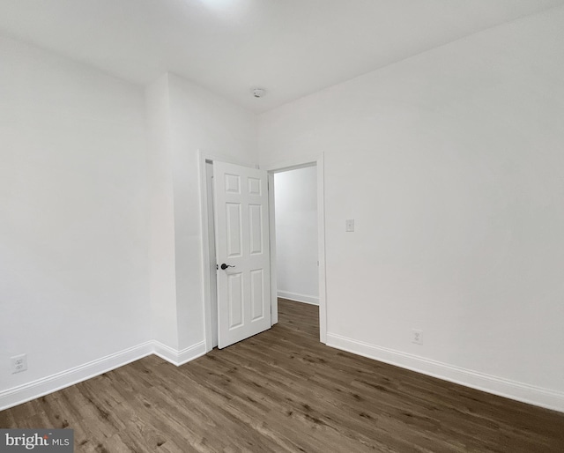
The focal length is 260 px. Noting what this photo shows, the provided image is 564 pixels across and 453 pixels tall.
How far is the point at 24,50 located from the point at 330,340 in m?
3.82

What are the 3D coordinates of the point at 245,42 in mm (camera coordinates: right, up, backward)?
(-298, 1498, -2135)

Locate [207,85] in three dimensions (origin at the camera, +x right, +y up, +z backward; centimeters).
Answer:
(-80, 150, -280)

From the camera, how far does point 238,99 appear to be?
10.2 feet

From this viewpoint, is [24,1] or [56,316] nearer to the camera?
[24,1]

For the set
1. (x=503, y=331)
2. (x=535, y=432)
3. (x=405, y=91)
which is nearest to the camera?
(x=535, y=432)

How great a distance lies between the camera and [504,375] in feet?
6.63

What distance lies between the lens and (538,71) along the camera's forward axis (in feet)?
6.18

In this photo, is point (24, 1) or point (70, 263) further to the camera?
point (70, 263)

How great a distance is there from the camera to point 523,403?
1.93m

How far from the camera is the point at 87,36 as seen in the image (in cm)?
204

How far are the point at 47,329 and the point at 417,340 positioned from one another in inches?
126

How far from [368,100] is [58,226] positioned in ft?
10.1

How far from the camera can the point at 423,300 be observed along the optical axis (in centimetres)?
236

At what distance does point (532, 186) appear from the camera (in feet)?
6.29

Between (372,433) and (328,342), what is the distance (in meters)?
1.26

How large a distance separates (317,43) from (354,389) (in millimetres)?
2857

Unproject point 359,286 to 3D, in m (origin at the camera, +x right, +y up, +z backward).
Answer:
(0.81, -0.62, -2.71)

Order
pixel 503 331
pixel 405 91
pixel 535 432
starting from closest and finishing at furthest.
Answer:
pixel 535 432 < pixel 503 331 < pixel 405 91

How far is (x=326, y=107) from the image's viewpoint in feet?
9.50

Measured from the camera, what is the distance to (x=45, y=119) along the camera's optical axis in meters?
2.19

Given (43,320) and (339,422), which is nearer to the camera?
(339,422)

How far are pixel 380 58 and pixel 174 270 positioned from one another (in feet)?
9.12
